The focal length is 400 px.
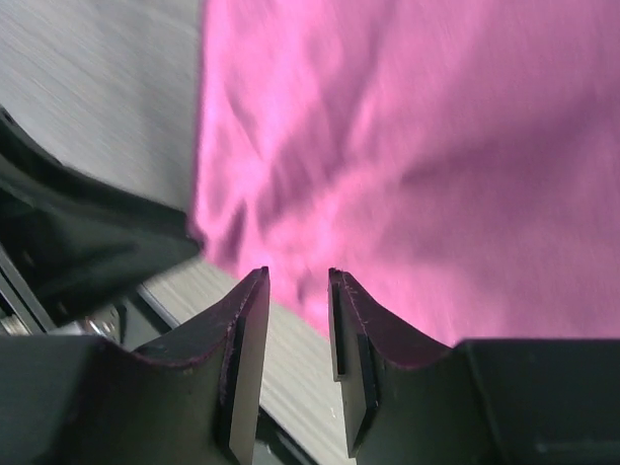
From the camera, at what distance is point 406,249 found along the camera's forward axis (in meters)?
0.167

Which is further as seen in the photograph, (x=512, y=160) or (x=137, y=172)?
(x=137, y=172)

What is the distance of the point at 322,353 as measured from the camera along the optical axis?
22.7 cm

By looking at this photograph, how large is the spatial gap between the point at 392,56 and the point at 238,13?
8.0cm

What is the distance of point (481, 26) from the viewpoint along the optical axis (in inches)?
4.76

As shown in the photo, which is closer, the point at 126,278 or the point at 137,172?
the point at 126,278

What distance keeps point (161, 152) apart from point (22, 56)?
20.3 centimetres

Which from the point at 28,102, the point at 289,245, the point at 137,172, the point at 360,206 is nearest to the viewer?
the point at 360,206

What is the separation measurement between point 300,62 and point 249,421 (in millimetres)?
138

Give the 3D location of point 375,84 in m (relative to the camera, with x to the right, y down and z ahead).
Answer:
(0.025, -0.056, 0.149)

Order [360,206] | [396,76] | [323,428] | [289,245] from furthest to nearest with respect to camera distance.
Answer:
1. [323,428]
2. [289,245]
3. [360,206]
4. [396,76]

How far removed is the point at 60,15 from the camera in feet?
0.906

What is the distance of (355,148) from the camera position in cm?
16.5

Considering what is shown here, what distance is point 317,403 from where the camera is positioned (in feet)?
0.816

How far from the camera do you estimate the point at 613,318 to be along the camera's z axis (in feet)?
0.417

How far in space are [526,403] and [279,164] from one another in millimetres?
171

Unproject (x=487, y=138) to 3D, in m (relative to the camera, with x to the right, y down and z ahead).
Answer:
(0.059, -0.031, 0.131)

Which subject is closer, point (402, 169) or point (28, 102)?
point (402, 169)

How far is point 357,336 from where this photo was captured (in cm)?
8.2

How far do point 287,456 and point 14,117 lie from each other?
1.397 feet

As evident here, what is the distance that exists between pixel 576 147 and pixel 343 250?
3.98 inches

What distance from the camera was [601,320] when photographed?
13.0 centimetres

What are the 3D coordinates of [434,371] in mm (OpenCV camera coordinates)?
(13, 14, 40)
